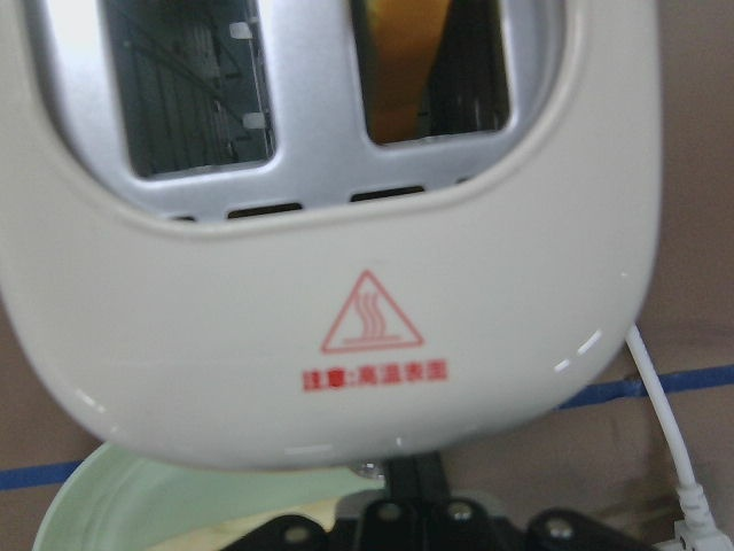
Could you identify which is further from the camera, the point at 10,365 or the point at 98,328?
the point at 10,365

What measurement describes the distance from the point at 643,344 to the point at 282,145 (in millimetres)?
227

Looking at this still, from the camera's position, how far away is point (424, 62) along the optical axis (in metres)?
0.095

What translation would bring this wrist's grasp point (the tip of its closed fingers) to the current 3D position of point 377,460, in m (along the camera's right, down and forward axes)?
(-0.010, -0.024, -0.058)

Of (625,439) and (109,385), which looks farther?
(625,439)

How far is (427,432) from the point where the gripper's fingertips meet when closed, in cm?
6.9

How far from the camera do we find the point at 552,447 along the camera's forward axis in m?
0.264

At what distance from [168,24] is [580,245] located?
114 mm

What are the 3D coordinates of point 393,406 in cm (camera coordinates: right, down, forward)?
(0.4, 2.4, 9.5)

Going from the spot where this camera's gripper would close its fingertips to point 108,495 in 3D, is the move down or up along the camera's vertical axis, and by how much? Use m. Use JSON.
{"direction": "down", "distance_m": 0.044}

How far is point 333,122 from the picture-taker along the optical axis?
9.5 centimetres

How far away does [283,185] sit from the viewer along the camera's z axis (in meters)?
0.095

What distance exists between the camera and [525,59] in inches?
3.63

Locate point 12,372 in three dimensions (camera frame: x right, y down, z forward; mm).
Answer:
(-173, 48, 252)

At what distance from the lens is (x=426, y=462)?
0.137m

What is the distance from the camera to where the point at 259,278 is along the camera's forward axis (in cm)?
9.2

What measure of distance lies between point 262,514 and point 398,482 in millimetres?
150

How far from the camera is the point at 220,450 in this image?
9.7 cm

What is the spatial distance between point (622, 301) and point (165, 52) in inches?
4.61

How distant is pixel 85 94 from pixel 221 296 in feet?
0.142

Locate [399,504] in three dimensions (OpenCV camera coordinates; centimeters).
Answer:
(0.6, 5.1, 11.5)

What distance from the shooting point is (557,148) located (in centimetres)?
9.1

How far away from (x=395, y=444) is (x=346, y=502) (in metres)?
0.054

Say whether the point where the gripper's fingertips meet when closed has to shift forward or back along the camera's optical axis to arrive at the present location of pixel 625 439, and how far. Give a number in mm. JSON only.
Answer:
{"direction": "forward", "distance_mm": 105}
